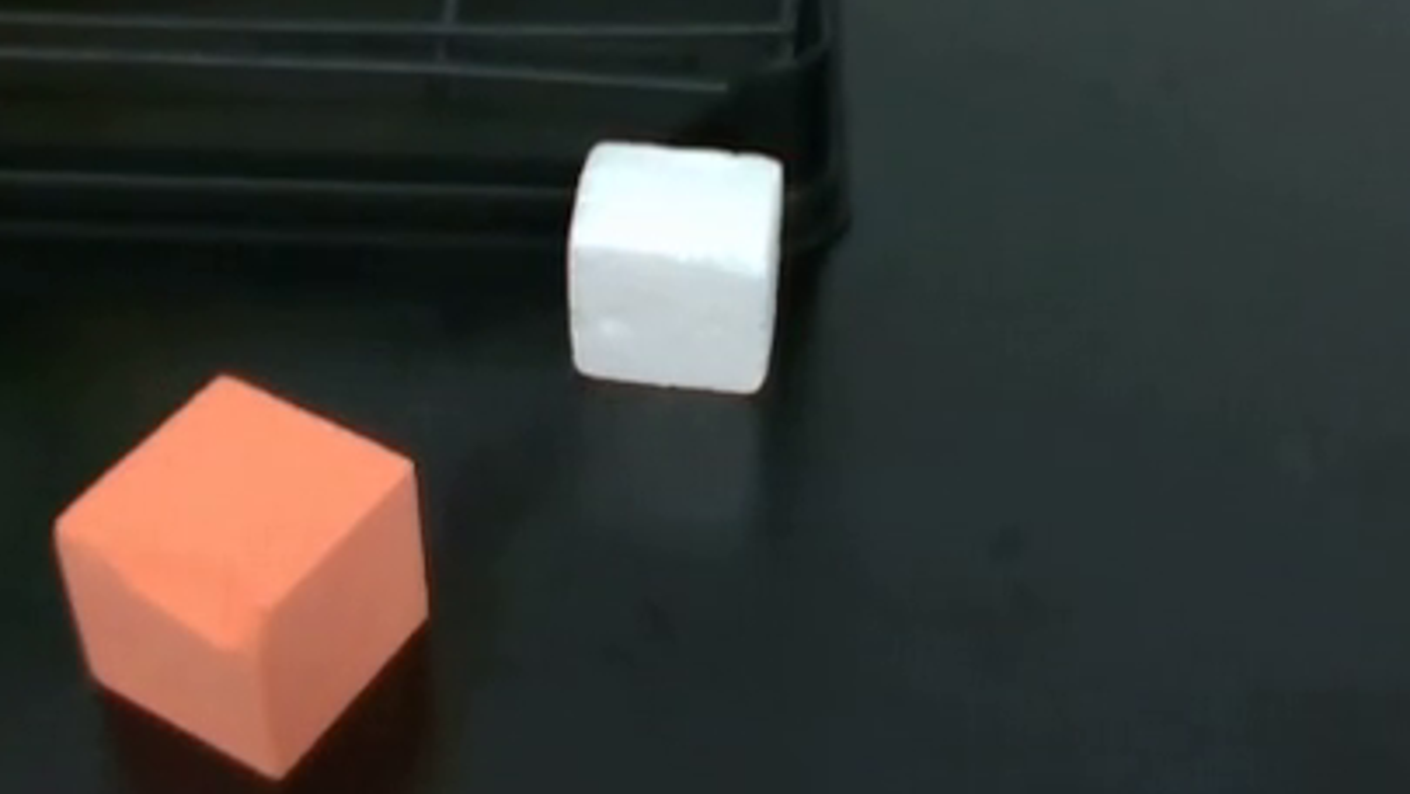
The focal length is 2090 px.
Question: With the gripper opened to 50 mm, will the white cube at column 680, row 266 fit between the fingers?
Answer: Yep

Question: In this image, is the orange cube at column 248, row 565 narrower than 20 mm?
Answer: Nope

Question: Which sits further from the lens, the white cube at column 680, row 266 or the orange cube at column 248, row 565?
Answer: The white cube

